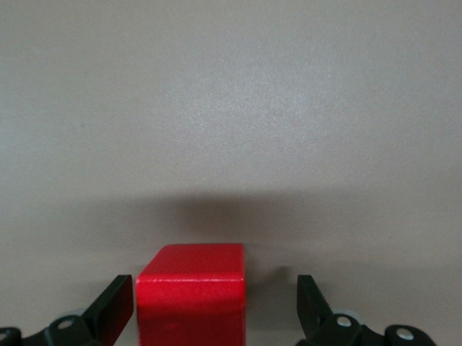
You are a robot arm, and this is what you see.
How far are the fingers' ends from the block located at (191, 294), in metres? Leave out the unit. 0.049
